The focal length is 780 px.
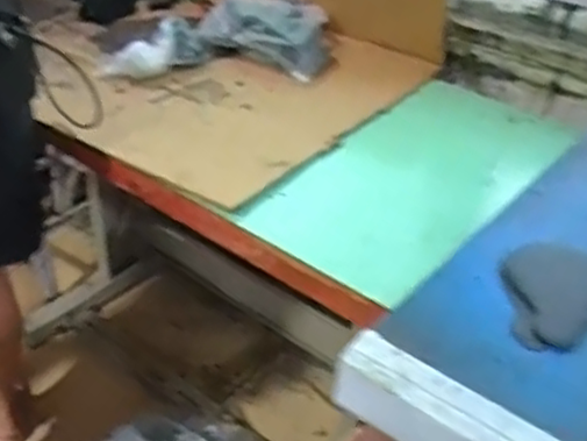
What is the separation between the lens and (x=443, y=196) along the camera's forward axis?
1.13m

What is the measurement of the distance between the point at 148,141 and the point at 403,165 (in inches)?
14.86

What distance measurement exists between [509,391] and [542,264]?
141mm

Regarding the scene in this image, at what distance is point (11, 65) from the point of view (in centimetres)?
102.7

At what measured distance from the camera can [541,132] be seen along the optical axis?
4.156ft

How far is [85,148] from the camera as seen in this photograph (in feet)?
3.80

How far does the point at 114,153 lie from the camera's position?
1129 mm

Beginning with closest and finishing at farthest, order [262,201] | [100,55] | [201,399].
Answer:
[262,201] < [100,55] < [201,399]

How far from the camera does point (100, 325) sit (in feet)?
6.19

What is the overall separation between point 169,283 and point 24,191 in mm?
760

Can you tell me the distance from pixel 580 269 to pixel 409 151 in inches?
22.43

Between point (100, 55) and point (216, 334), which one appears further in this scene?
point (216, 334)

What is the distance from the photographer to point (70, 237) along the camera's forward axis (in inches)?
80.71

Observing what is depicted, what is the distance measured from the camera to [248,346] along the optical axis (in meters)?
1.84

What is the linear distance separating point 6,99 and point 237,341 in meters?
0.95

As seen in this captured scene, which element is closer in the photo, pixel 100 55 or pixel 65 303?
pixel 100 55

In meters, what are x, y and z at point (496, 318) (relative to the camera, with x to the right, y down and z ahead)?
(0.155, 0.074, 0.601)

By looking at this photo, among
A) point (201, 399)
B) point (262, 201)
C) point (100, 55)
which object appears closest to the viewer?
point (262, 201)

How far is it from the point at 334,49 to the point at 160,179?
0.45 m

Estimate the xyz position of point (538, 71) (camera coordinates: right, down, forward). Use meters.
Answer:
(0.387, -0.235, 1.265)

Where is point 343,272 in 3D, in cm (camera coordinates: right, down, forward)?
(6.5, 6.8, 101.9)

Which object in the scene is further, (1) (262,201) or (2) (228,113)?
(2) (228,113)

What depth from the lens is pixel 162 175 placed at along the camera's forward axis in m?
1.10
